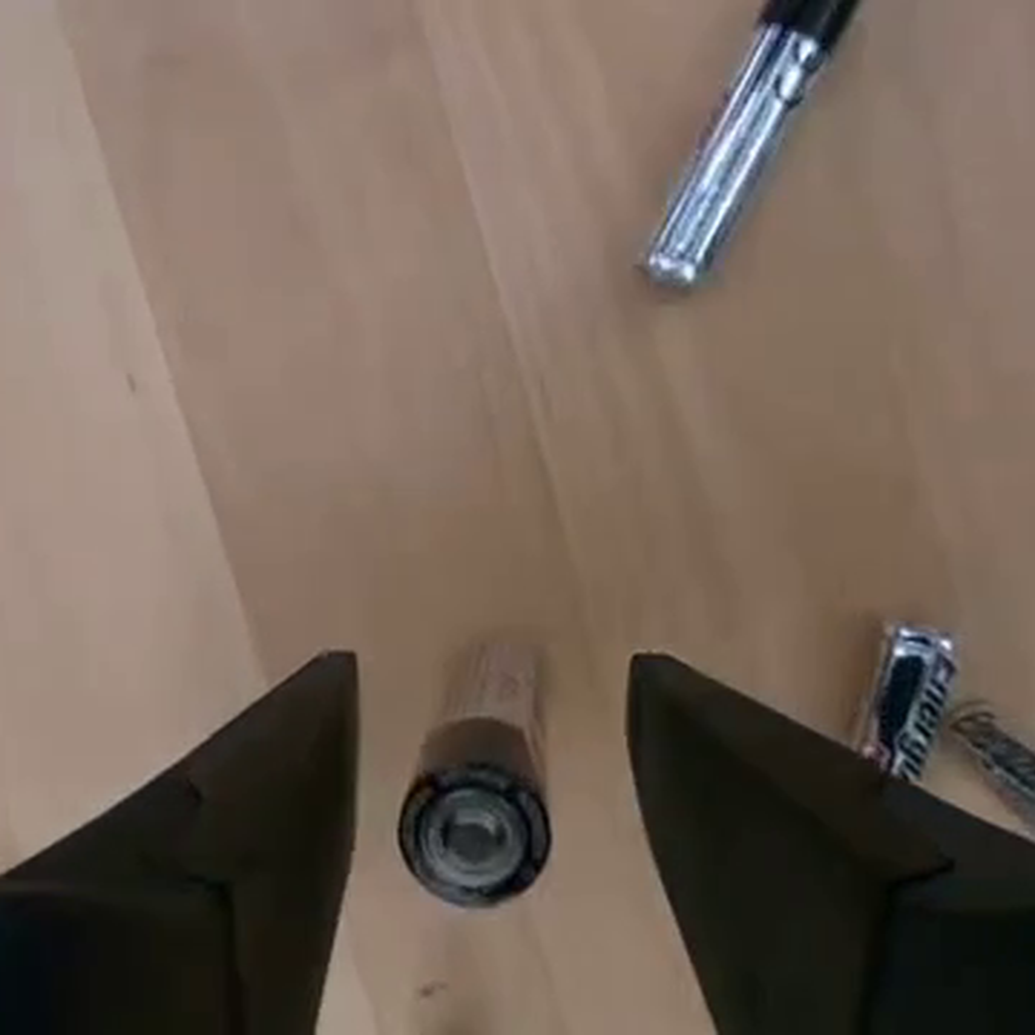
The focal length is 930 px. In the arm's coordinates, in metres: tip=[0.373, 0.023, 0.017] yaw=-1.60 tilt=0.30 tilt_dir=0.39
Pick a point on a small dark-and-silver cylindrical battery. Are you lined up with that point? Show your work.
Small dark-and-silver cylindrical battery: at (478, 835)
Spot straight below the gripper: (513, 689)
Offset right in the image ≈ -0.002 m
Offset up in the image ≈ -0.006 m
Image right, in the arm's axes = (cos(yaw), sin(yaw)) = (cos(-1.60), sin(-1.60)) = (-0.029, -1.000)
Image up, in the arm's axes = (-sin(yaw), cos(yaw)) = (1.000, -0.029)
Move = offset right × image right + offset up × image up = -0.002 × (-0.029, -1.000) + (-0.006) × (1.000, -0.029) = (-0.006, 0.002) m
New position = tip + move = (0.373, 0.023) + (-0.006, 0.002) = (0.367, 0.025) m
Distance to move = √((-0.006)² + 0.002²) = 0.006 m
Lined up (within 0.02 m)? 0.006 < 0.02, so yes
